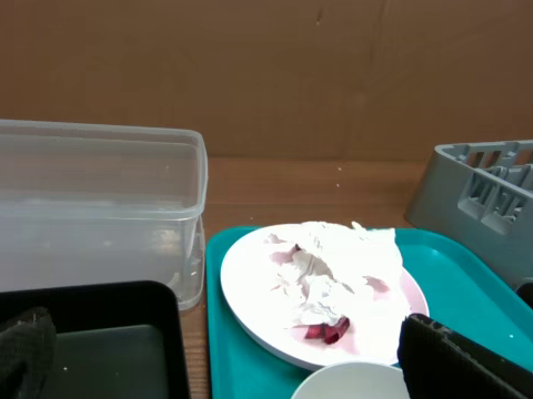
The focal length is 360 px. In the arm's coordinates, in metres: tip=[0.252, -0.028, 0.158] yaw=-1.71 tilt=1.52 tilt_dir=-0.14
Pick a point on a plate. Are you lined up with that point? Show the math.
Plate: pixel (312, 355)
Going straight down, the gripper lands: below the image
Gap right in the image ≈ 0.081 m
Gap up in the image ≈ 0.118 m
Image right, in the arm's axes = (cos(yaw), sin(yaw)) = (cos(-1.71), sin(-1.71)) = (-0.139, -0.990)
Image up, in the arm's axes = (-sin(yaw), cos(yaw)) = (0.990, -0.139)
Move = gap right · image right + gap up · image up = 0.081 · (-0.139, -0.990) + 0.118 · (0.990, -0.139) = (0.106, -0.097) m
New position = tip + move = (0.252, -0.028) + (0.106, -0.097) = (0.358, -0.125) m
Length of the move = √(0.106² + (-0.097)²) = 0.144 m
Lined up (within 0.02 m)? 0.144 ≥ 0.02, so no
